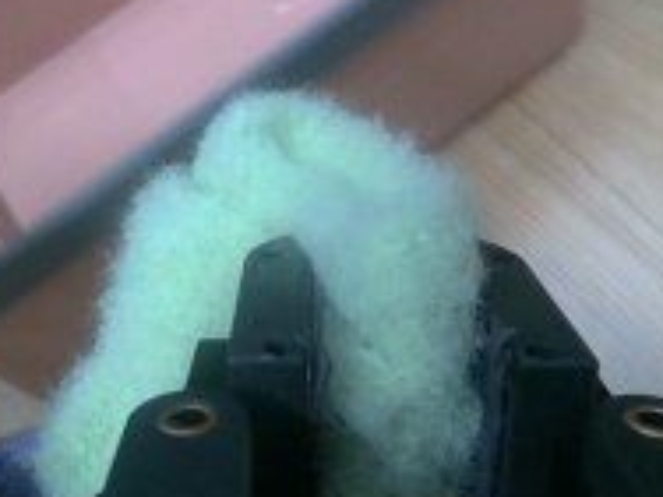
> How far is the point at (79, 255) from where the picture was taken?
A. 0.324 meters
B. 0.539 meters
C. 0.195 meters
C.
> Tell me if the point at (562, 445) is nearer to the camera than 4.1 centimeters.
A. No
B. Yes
A.
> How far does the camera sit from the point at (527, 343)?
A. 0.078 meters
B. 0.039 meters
A.
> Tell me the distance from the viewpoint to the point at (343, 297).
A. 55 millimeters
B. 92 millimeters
B.
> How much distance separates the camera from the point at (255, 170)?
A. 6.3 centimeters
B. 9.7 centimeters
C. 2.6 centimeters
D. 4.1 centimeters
B.
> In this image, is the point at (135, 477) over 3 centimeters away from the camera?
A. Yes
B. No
A.
